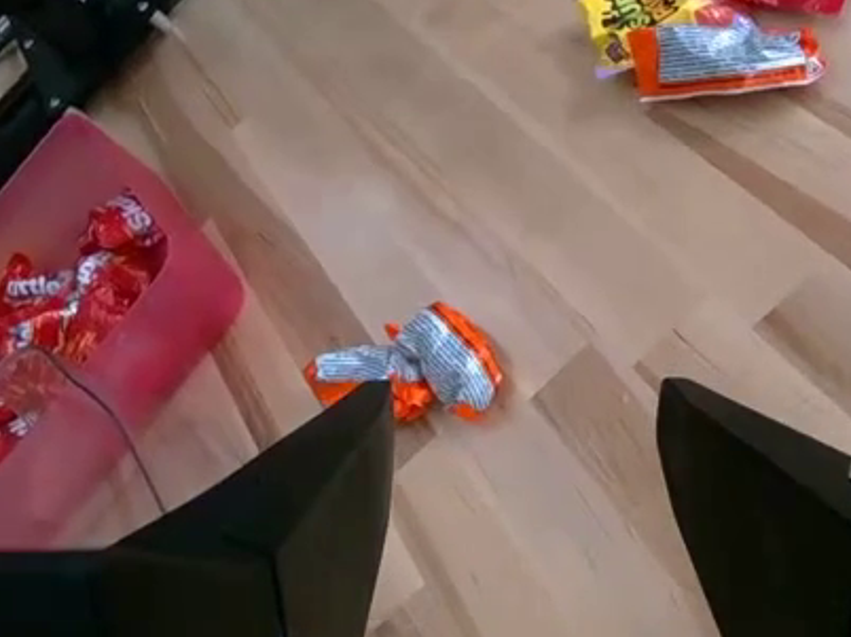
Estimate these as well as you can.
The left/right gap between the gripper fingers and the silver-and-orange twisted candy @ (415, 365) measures 3.7 cm to the left.
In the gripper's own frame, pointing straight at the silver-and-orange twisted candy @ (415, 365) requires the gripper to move down.
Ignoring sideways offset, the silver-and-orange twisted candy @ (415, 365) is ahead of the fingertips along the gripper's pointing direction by 19.7 cm.
